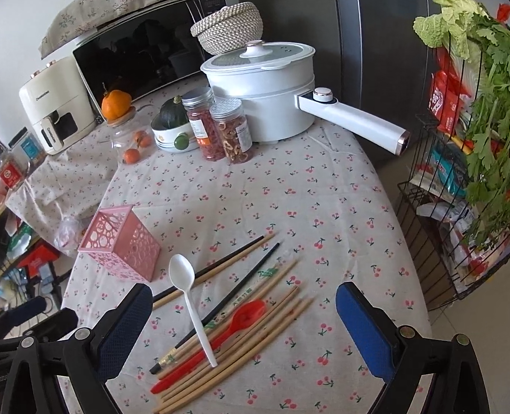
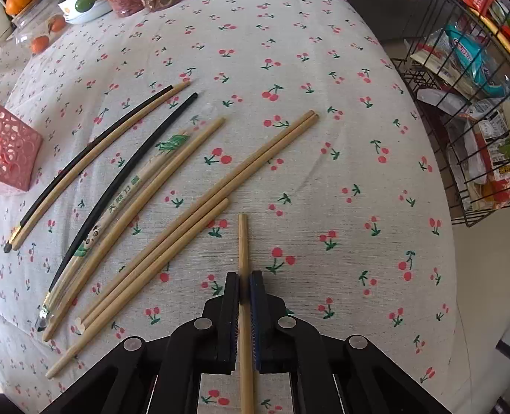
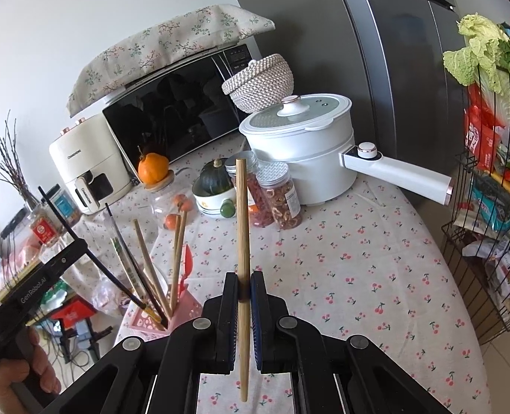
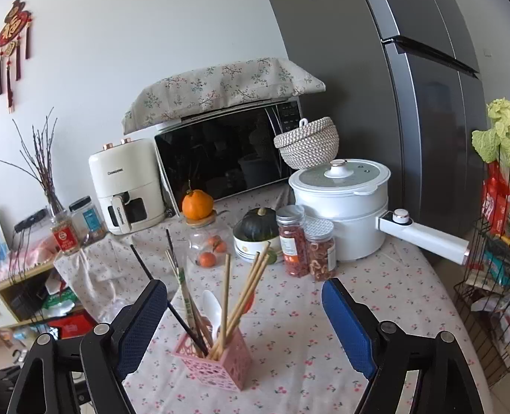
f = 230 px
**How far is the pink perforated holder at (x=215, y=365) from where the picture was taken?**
Approximately 8.9 inches.

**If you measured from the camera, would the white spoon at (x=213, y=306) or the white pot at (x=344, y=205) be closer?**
The white spoon.

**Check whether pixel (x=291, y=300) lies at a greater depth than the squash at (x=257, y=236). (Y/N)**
N.

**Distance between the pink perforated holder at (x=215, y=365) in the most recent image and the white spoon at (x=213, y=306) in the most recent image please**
Approximately 3.1 inches.

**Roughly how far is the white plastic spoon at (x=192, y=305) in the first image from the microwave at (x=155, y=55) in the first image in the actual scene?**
Approximately 24.4 inches.

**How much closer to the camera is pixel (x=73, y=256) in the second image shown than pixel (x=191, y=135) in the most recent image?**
18.5 inches.

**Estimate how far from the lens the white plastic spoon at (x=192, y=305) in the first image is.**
Approximately 10.3 inches.

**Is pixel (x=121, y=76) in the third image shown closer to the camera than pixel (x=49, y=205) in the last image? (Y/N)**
Y.

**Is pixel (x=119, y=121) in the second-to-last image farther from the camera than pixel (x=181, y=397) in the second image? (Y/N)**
Y.

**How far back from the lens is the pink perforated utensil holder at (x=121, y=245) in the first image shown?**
Approximately 9.8 inches.

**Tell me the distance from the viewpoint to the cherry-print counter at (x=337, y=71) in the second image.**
Approximately 6.2 inches.

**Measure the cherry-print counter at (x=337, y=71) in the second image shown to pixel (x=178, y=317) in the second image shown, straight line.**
Approximately 8.4 inches.

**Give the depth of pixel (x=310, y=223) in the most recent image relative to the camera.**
Approximately 17.1 inches.

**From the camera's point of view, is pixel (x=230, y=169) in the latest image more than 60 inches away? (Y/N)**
N.

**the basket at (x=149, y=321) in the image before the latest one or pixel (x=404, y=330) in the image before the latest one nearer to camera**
Pixel (x=404, y=330) in the image before the latest one.

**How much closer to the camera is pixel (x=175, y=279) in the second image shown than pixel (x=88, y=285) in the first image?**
7.4 inches.

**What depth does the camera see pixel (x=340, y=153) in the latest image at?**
Approximately 32.4 inches.

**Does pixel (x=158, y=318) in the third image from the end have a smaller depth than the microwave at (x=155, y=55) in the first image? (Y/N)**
Y.

